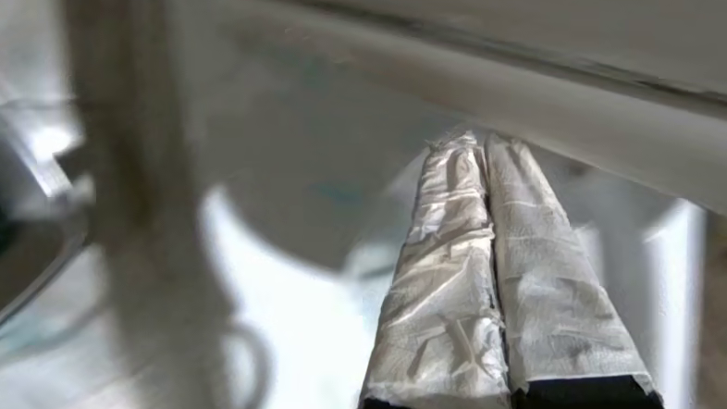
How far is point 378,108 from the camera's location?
1.100ft

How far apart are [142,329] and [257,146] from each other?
45.0cm

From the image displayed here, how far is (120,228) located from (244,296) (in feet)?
1.341

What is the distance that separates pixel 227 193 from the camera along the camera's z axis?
30.1 cm

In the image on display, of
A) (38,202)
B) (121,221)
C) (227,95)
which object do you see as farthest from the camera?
(121,221)

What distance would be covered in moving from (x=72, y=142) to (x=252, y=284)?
16.63 inches

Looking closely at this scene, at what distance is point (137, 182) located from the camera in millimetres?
671

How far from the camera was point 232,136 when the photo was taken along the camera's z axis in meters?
0.299

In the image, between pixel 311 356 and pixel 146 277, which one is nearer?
pixel 311 356

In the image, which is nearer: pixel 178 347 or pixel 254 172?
pixel 254 172

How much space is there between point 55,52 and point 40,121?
0.234 feet

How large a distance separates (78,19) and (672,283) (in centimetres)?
61.9

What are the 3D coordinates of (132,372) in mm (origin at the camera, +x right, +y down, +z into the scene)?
(-246, 180, 680)

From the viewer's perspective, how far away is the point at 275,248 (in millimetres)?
313

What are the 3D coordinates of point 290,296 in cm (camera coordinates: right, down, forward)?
(-3.7, 4.8, 31.9)

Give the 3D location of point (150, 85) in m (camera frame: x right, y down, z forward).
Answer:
(-0.226, -0.128, 0.665)

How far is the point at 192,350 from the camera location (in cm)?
70.7

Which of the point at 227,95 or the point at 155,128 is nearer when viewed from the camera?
the point at 227,95

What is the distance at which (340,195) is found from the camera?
327 mm

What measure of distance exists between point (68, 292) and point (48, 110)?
0.611 ft

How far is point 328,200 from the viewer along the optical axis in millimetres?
324

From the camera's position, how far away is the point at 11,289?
36.8 centimetres

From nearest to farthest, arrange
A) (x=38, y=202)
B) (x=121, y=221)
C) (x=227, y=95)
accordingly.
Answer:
(x=227, y=95), (x=38, y=202), (x=121, y=221)
